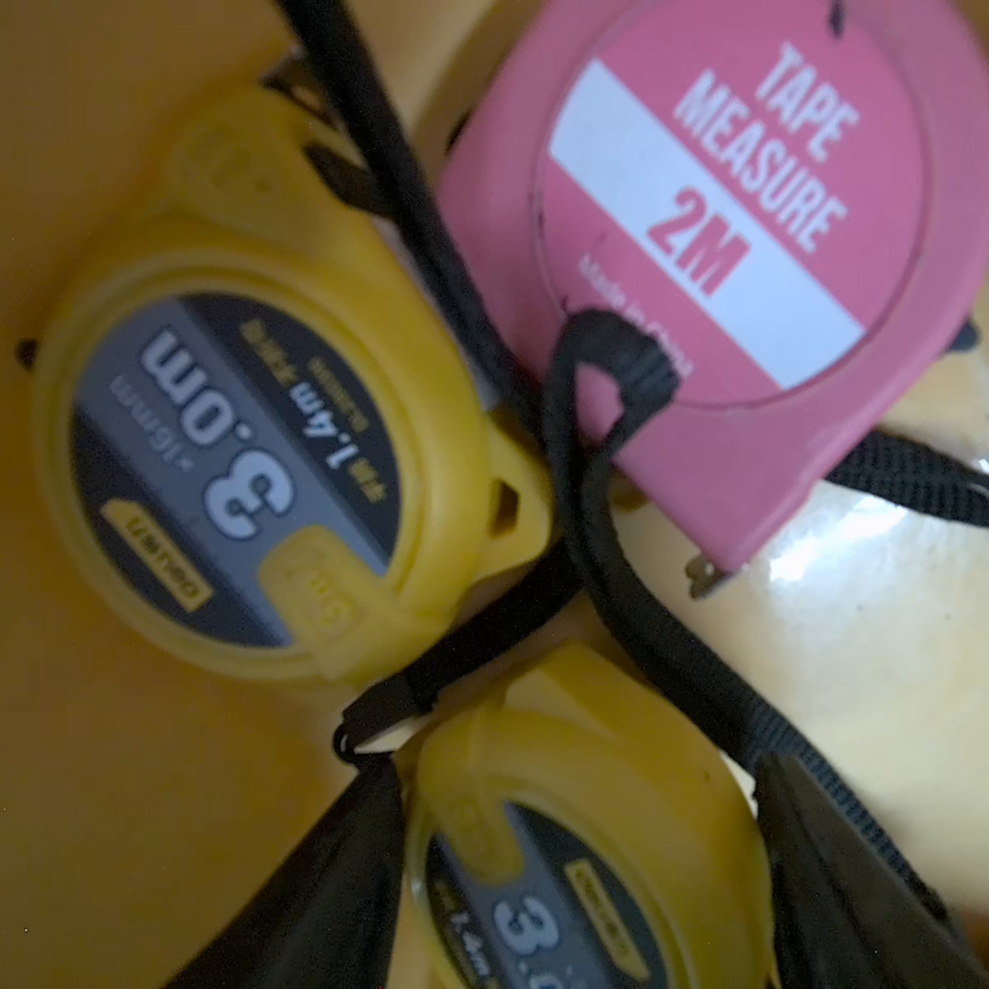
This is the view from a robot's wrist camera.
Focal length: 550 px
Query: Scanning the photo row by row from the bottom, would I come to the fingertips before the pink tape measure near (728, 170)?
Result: Yes.
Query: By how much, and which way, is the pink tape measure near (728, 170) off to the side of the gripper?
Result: Right 0.6 inches.
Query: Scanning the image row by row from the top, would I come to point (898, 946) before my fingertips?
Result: No.
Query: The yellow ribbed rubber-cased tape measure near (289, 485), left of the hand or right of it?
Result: Left.
